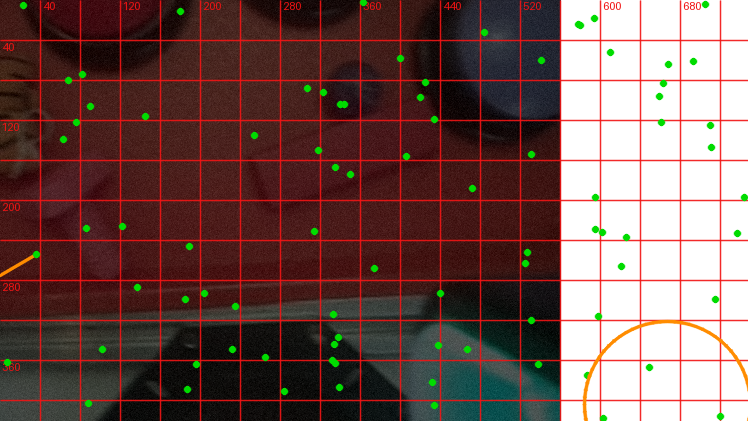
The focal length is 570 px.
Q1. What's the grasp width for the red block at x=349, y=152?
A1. ~28 mm

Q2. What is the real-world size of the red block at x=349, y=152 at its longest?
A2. ~92 mm

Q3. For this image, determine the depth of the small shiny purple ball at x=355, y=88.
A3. ~262 mm

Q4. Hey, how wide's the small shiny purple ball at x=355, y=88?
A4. ~25 mm

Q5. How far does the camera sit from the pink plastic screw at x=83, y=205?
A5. ~264 mm

